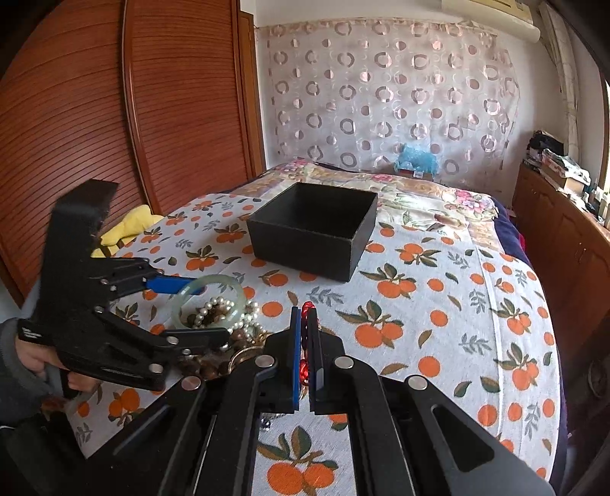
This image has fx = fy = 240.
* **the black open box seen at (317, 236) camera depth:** 0.232 meters
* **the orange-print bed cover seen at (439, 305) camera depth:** 0.214 meters
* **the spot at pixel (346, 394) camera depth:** 0.068 meters
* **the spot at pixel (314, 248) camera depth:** 0.243 meters
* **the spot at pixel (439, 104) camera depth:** 1.366 meters
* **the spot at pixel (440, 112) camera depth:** 1.405 meters
